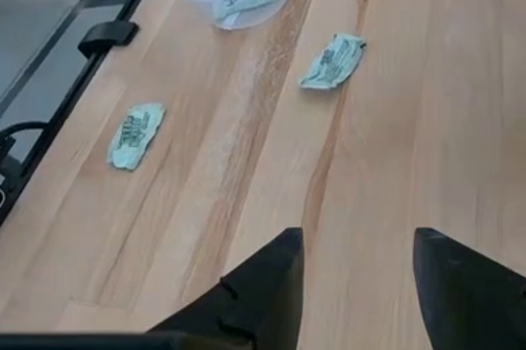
The true length of the pale green sachet located at x=133, y=135, not its pixel size, is six centimetres.
